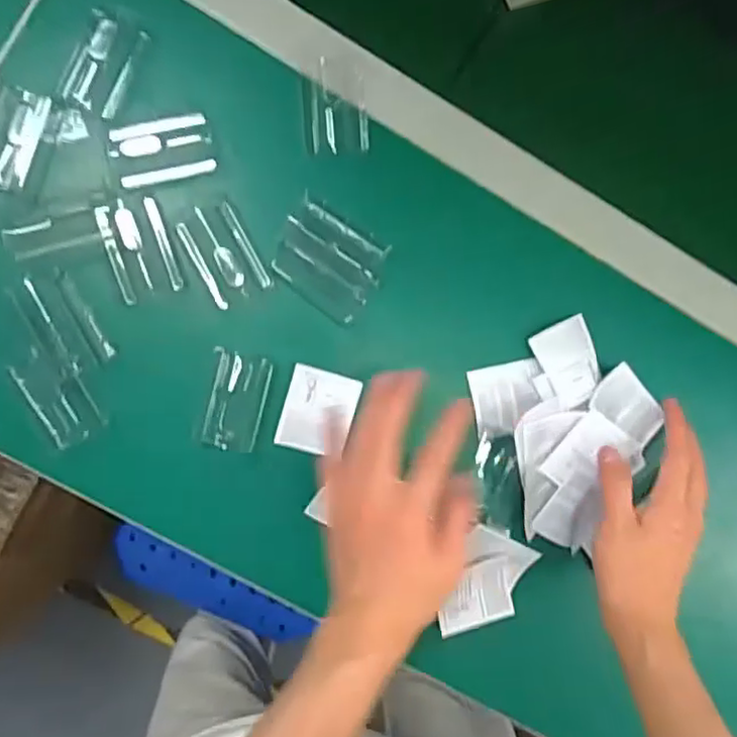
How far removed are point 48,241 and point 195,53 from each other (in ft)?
0.56

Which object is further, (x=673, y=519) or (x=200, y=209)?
(x=200, y=209)

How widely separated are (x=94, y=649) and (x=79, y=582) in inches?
6.67

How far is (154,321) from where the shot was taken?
1.585ft

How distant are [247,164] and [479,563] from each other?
1.131 ft

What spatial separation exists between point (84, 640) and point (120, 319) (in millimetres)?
1027

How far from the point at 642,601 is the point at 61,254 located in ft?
1.47

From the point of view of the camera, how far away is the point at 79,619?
1.26 metres

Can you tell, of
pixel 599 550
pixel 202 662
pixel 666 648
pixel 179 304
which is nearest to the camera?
pixel 666 648

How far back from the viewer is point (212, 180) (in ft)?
1.59

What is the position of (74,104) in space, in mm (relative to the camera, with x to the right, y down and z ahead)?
(-206, -185, 467)

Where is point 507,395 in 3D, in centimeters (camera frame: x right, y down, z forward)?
(10.7, 2.1, 51.5)

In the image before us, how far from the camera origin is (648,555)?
1.410ft

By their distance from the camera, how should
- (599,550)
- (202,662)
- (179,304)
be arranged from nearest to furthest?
(599,550) < (179,304) < (202,662)

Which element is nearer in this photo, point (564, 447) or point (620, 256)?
point (564, 447)

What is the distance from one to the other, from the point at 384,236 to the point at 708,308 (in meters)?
0.27

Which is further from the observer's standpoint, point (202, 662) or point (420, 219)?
point (202, 662)

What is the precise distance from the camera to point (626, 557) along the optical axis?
43.1 centimetres

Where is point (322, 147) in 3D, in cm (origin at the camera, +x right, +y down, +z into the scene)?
(-3.4, -16.3, 49.2)

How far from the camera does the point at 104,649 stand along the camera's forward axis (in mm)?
1281

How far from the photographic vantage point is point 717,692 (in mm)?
565

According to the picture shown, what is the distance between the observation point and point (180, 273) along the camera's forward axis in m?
0.48

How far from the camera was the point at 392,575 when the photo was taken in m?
0.39
